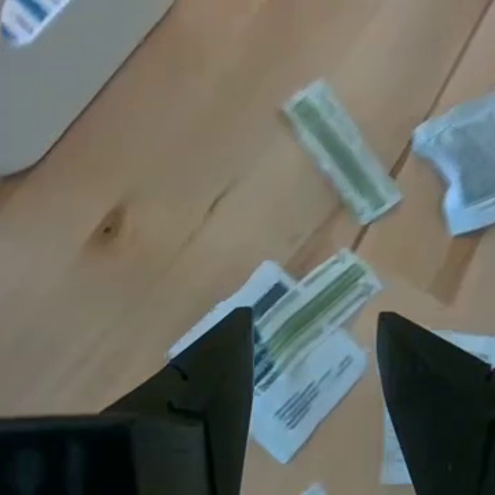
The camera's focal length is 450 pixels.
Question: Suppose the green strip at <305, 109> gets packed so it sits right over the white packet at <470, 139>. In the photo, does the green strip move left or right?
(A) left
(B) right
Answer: B

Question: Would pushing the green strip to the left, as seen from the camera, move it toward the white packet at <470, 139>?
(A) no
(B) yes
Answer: A

